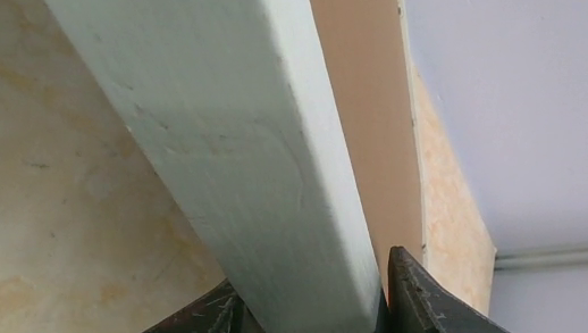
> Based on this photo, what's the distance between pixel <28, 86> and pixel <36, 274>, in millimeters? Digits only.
89
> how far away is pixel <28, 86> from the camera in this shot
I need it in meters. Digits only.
0.249
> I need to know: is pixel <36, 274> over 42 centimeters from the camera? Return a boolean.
false
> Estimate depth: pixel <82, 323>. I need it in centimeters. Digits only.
24.5
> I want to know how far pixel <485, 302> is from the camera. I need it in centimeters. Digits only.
72.5
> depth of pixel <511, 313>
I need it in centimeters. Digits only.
76.6
